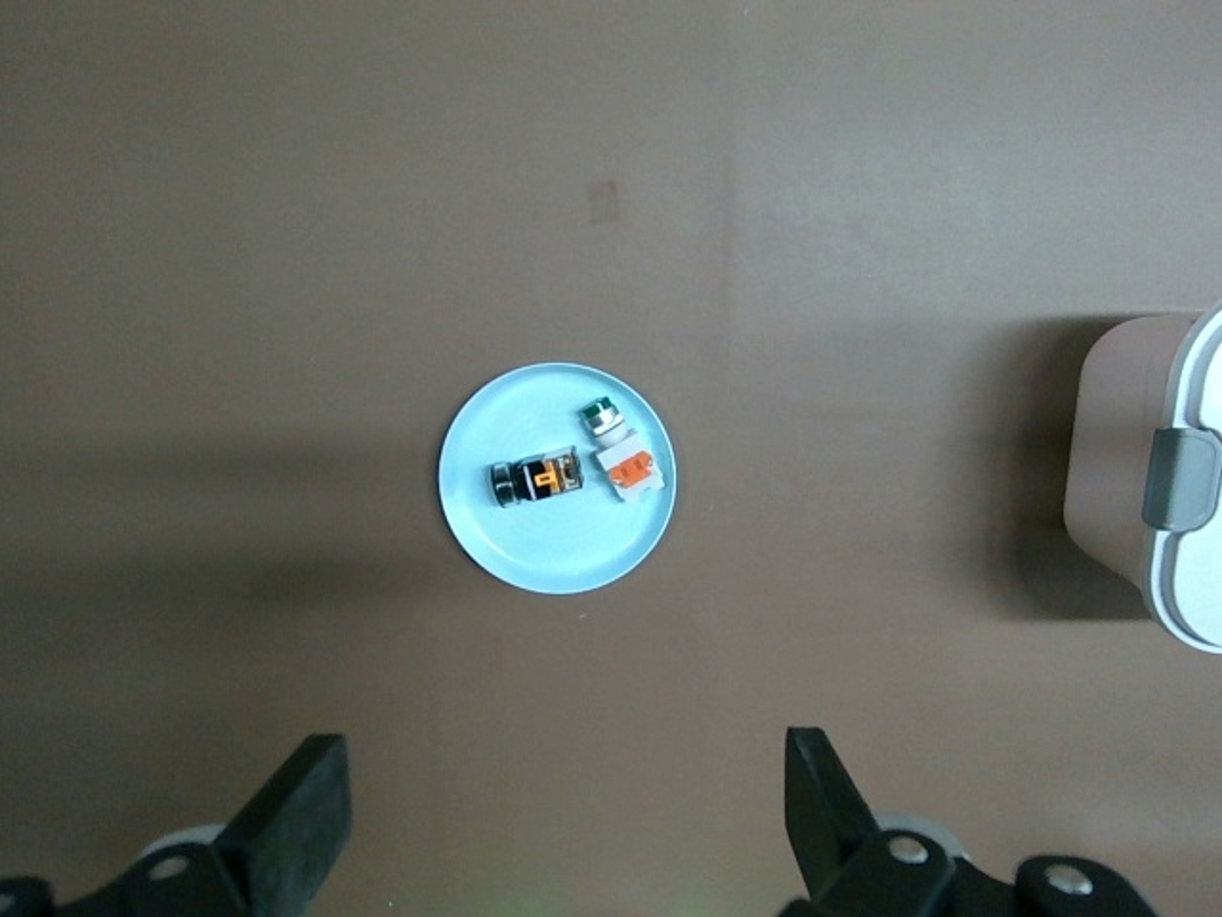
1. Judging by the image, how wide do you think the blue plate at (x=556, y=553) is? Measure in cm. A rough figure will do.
19 cm.
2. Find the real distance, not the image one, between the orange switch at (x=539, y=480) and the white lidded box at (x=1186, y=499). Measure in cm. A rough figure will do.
42 cm.
